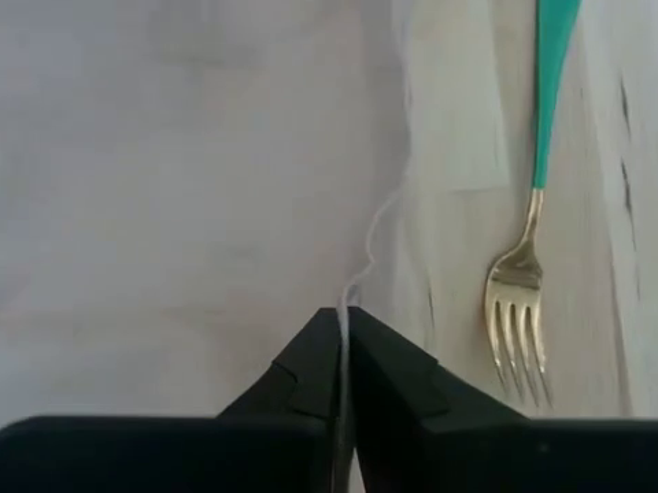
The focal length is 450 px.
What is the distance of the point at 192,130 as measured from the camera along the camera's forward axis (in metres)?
0.194

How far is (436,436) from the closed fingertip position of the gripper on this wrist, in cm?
5.8

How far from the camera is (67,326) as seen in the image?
181 millimetres

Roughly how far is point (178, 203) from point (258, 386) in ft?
0.474

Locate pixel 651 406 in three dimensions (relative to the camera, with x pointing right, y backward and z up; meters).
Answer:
(0.147, -0.213, -0.073)

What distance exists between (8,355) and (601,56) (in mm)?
302

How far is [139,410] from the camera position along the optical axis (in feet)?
0.611

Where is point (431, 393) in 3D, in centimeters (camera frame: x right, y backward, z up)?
(1.4, -6.4, -2.1)

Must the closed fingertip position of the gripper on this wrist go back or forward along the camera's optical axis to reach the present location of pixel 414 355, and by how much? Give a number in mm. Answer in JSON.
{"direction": "back", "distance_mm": 32}

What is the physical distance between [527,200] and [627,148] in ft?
0.181

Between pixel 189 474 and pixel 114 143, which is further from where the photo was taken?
pixel 114 143

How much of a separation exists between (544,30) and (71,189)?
9.02 inches

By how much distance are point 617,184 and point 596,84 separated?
4.8cm

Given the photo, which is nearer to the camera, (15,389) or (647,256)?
(15,389)

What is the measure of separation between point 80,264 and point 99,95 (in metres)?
0.076

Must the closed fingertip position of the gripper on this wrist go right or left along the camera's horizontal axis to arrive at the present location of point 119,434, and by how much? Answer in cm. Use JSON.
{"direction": "left", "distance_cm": 1.8}

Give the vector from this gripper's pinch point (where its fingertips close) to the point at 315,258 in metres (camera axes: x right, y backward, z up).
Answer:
(-0.008, -0.089, 0.014)

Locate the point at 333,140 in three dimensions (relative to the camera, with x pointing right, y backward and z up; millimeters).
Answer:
(1, -202, 48)

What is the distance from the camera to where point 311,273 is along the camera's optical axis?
0.650 ft

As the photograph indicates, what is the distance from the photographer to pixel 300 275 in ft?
0.648

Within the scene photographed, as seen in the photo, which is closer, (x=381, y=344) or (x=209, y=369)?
(x=381, y=344)

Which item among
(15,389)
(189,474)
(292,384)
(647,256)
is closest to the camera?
(189,474)

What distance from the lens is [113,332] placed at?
18.4 cm

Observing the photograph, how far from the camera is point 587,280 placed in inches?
8.37

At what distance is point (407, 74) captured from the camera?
0.208m

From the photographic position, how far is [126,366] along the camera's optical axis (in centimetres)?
18.5

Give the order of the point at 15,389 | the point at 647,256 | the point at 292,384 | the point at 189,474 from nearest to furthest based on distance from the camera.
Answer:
the point at 189,474, the point at 292,384, the point at 15,389, the point at 647,256
